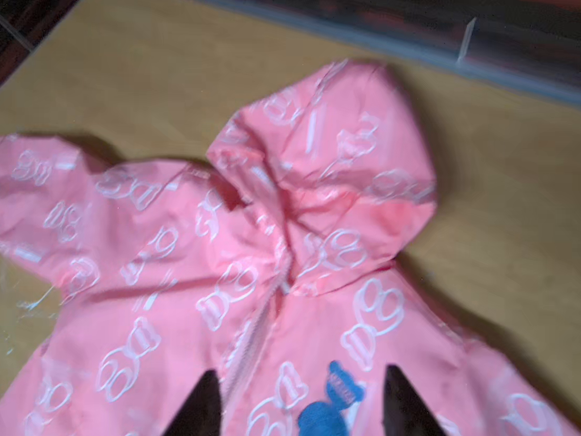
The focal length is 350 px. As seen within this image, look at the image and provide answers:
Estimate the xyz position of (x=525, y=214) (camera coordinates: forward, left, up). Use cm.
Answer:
(33.6, -22.1, 0.5)

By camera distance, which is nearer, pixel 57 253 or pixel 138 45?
pixel 57 253

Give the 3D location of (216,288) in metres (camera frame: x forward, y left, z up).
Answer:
(0.359, 0.074, -0.064)

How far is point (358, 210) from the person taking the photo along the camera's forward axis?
1.097 feet

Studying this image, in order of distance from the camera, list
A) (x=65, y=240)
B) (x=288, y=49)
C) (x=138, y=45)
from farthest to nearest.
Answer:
(x=138, y=45), (x=288, y=49), (x=65, y=240)

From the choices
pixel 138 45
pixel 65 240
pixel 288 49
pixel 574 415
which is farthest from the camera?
pixel 138 45

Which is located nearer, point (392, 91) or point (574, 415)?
point (574, 415)

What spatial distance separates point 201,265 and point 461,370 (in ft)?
0.819

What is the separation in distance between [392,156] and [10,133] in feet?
1.800

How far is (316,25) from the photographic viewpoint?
467 mm

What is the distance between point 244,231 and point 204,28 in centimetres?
32.8

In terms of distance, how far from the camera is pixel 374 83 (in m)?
0.362

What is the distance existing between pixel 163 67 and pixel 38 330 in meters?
0.349

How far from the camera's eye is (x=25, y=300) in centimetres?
41.3

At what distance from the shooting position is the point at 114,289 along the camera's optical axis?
377mm

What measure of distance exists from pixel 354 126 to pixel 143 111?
298 millimetres

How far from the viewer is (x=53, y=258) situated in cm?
38.8

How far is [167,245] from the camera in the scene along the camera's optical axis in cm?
39.3

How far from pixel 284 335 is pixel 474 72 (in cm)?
34.1

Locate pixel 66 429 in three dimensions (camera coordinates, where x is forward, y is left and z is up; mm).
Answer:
(344, 209, -182)

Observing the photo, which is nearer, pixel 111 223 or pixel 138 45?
pixel 111 223

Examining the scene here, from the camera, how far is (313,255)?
339 millimetres

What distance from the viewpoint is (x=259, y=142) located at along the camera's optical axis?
0.411 m
